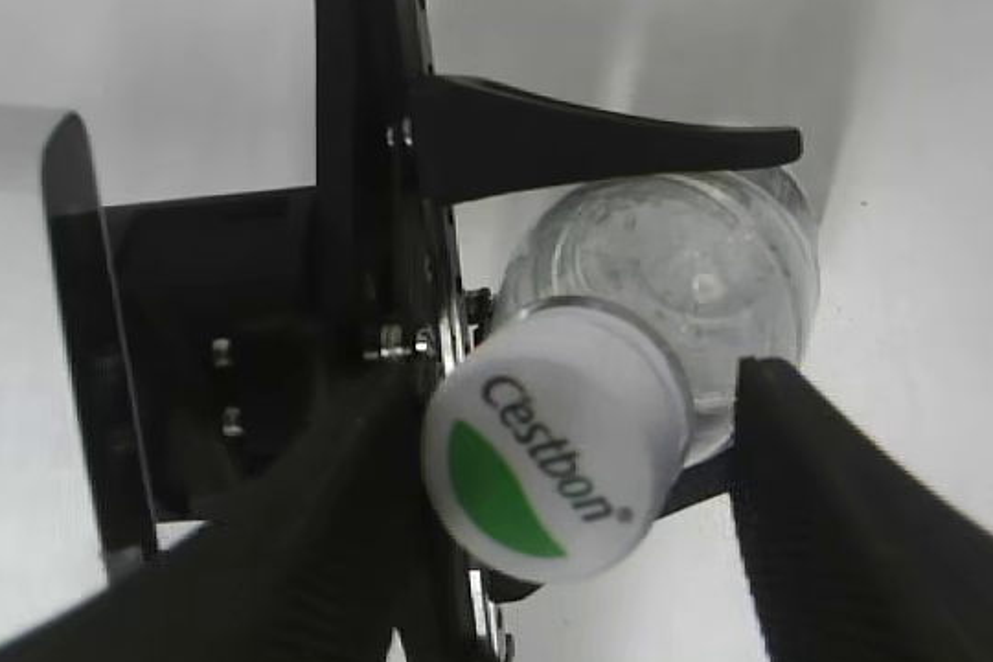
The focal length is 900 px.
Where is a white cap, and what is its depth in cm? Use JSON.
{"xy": [554, 440], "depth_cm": 10.6}
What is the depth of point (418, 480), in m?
0.119
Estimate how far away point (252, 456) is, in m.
0.155
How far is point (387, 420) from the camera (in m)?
0.103
